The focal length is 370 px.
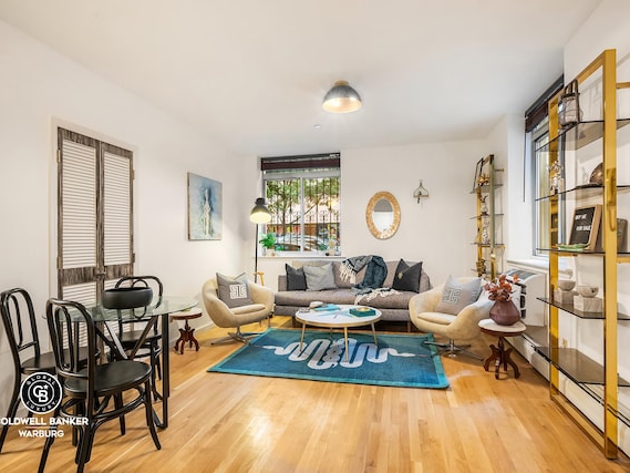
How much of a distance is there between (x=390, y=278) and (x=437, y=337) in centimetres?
118

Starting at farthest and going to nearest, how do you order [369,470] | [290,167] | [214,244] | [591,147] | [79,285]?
[290,167] > [214,244] > [79,285] > [591,147] > [369,470]

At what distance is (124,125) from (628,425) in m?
4.38

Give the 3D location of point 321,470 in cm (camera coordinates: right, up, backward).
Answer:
(3, -123, -197)

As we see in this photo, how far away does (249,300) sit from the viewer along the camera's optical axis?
183 inches

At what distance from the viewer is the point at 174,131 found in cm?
440

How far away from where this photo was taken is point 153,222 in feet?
13.2

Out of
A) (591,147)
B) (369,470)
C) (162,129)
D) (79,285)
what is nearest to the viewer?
(369,470)

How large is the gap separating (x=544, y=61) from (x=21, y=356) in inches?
178

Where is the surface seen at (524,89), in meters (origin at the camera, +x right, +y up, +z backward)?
(2.02, 1.42, -3.62)

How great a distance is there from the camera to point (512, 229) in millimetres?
4287

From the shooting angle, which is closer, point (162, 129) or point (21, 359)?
point (21, 359)

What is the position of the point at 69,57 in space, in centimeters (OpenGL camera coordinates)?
(-195, 143, -296)

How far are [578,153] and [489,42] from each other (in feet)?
3.37

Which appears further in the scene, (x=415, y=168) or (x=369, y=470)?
(x=415, y=168)

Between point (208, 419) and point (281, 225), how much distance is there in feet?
13.9

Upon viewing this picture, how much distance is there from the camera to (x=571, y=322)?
8.99 ft

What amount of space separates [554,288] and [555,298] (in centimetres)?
8

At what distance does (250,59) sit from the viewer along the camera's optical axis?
9.80ft

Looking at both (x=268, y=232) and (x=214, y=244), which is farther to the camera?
(x=268, y=232)

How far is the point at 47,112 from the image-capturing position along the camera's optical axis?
280 centimetres

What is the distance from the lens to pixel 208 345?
431cm

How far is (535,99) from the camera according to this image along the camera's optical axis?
12.7 feet
